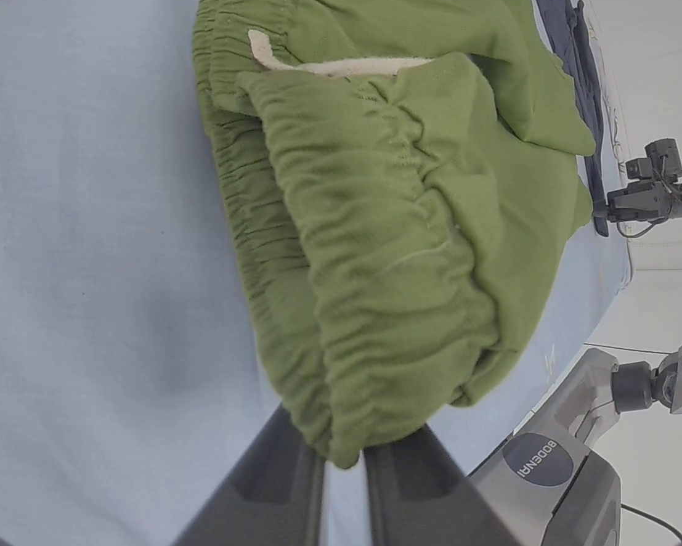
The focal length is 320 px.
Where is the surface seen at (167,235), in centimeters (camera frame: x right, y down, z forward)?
(-6.3, -1.2, 10.7)

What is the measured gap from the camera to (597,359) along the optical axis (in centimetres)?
47.2

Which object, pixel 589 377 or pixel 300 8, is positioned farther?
pixel 589 377

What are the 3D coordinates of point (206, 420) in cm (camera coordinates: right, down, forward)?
(-5.3, 6.0, 11.9)

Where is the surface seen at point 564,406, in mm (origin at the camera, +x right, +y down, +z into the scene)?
(293, 190, 366)

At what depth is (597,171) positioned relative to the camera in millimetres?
433

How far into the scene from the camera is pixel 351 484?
16.7cm

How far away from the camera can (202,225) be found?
11.4 centimetres

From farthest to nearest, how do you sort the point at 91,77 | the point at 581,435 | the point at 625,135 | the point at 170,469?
the point at 625,135, the point at 581,435, the point at 170,469, the point at 91,77

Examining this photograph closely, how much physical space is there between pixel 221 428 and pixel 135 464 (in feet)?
0.122

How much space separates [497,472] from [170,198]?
345 millimetres

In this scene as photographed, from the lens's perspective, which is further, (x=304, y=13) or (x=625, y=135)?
(x=625, y=135)

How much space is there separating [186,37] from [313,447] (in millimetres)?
147

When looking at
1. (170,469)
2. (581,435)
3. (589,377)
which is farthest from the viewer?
(589,377)

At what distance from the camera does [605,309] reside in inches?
22.19

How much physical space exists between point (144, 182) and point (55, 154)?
3.3 cm

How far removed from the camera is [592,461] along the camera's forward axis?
10.36 inches

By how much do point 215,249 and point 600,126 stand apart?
0.756m

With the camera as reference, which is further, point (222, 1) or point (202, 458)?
point (202, 458)

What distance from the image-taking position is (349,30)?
0.128 metres

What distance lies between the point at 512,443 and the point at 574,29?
78.7 cm

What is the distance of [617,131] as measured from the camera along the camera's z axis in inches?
26.67

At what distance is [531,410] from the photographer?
36.6 cm
